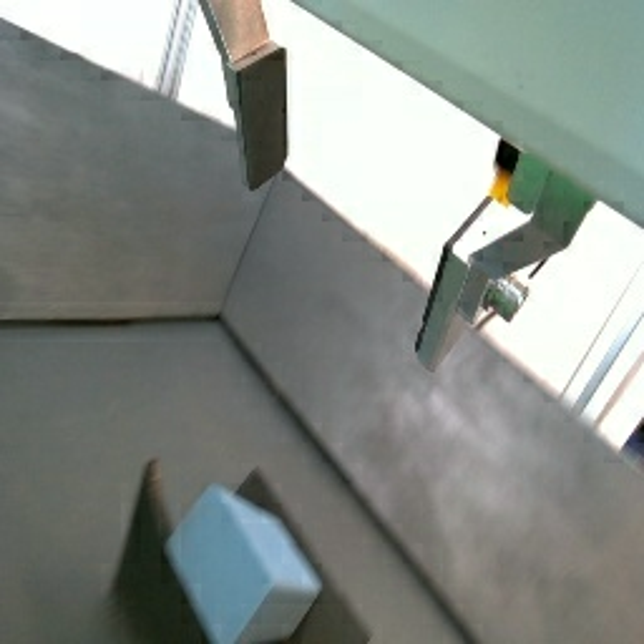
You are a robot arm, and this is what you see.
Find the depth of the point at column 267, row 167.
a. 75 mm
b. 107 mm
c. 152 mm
c
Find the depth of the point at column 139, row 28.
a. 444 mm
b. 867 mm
b
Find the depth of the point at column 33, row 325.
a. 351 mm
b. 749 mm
a
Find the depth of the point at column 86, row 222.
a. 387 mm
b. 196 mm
a
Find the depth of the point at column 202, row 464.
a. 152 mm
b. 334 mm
b
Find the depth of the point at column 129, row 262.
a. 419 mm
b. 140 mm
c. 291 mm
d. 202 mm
a
